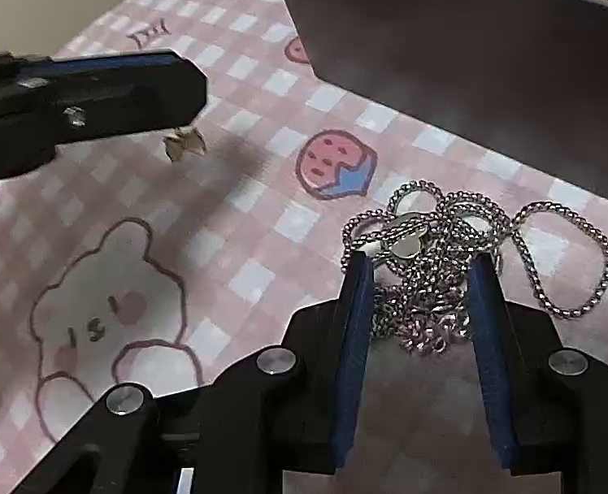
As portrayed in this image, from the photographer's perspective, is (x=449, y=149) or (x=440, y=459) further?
(x=449, y=149)

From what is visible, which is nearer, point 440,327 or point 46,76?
point 46,76

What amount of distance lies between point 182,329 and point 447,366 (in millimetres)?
81

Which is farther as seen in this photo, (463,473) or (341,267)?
(341,267)

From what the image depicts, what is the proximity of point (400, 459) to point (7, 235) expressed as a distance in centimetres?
19.5

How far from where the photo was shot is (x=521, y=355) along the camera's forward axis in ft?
0.268

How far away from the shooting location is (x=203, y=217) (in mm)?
173

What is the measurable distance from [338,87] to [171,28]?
11.9cm

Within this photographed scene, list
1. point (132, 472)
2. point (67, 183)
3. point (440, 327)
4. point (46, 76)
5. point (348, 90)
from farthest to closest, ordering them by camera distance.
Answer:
point (67, 183)
point (348, 90)
point (440, 327)
point (46, 76)
point (132, 472)

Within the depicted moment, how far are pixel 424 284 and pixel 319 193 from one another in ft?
0.156

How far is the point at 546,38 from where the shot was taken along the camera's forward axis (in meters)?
0.095

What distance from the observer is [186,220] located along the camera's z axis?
175mm

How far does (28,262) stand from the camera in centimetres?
19.6

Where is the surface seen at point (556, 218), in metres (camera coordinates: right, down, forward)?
(0.070, -0.006, 0.129)

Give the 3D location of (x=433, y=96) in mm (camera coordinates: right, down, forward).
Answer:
(39, -46, 146)

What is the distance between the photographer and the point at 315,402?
3.15 inches

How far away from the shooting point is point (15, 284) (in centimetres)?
19.2

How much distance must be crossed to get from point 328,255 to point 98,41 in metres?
0.214

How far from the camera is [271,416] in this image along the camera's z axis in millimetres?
77

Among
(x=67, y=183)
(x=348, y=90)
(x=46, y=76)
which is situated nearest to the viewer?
(x=46, y=76)

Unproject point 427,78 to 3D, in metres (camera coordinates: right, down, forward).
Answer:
(0.036, -0.050, 0.140)

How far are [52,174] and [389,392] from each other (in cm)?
18.3

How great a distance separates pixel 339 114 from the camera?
17.6 cm
